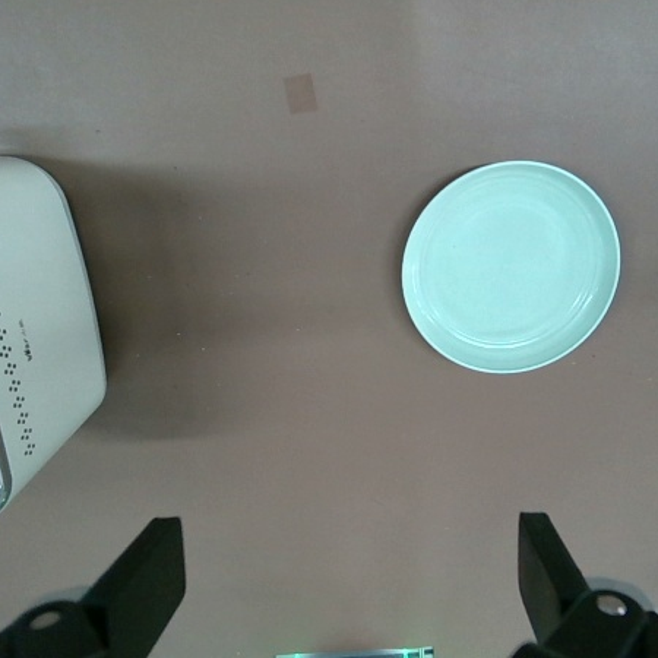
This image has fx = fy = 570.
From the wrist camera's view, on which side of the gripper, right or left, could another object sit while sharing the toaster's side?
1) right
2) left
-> 2
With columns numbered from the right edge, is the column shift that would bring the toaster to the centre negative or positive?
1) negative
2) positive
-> 1
